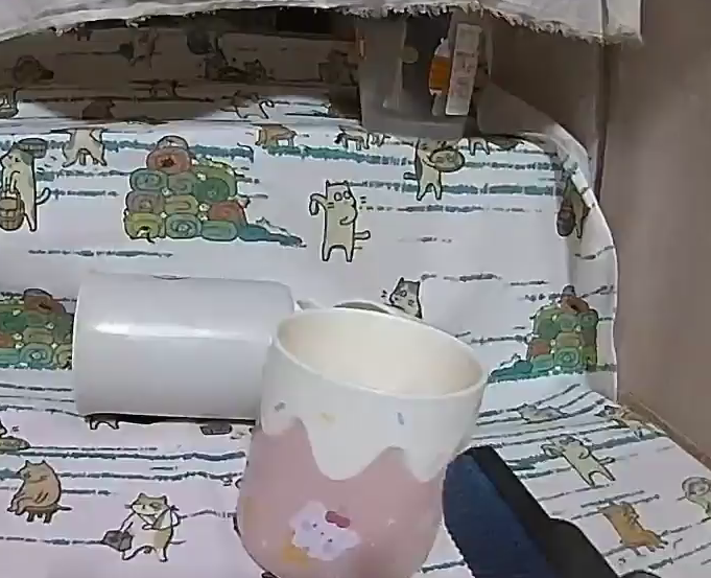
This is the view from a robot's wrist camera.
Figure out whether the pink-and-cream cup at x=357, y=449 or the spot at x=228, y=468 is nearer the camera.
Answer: the pink-and-cream cup at x=357, y=449
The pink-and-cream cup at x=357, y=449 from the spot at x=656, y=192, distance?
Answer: about 12.3 inches
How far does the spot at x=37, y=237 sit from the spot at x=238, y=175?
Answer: about 5.0 inches
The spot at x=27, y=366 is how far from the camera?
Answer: about 14.6 inches
